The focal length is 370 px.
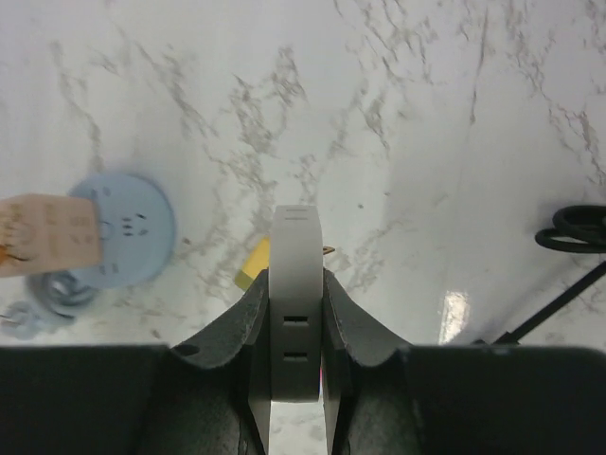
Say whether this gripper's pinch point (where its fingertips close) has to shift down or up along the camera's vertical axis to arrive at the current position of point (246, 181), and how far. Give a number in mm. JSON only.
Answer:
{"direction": "up", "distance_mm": 61}

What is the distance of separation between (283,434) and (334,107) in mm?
275

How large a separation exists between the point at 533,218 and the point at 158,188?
0.308 m

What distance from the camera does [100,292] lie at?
1.146ft

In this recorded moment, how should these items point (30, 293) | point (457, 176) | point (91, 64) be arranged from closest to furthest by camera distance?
point (457, 176) → point (30, 293) → point (91, 64)

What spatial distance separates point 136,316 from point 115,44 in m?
0.257

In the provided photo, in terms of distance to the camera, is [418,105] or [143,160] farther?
[143,160]

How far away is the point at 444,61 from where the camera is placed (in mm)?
282

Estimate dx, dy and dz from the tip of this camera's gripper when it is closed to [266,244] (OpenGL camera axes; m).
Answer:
(-0.025, 0.009, -0.137)

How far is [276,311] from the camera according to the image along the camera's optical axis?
0.373ft

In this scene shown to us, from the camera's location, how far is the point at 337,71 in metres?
0.301

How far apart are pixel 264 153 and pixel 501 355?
0.294 metres

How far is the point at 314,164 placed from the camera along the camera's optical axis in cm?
30.4

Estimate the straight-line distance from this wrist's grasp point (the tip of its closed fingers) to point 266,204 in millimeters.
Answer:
171

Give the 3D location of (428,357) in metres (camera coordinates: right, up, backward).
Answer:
(0.012, -0.012, -0.034)

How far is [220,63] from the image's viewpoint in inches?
12.74

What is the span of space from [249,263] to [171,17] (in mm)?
238

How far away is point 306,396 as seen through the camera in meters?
0.122

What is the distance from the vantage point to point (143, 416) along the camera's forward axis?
3.1 cm

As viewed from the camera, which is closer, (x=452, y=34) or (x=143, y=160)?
(x=452, y=34)

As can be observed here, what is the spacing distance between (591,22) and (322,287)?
0.967ft

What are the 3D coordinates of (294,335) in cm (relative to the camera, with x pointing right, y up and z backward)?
(-0.2, -3.3, -11.6)

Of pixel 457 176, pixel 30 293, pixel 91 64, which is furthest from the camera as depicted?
pixel 91 64

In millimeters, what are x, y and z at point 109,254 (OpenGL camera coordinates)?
(-163, -22, -312)

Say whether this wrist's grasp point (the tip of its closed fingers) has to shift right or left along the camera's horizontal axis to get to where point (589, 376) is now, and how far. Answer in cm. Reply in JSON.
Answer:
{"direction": "right", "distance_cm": 2.7}

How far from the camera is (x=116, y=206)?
31.2 cm

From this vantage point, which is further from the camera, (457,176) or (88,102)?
(88,102)
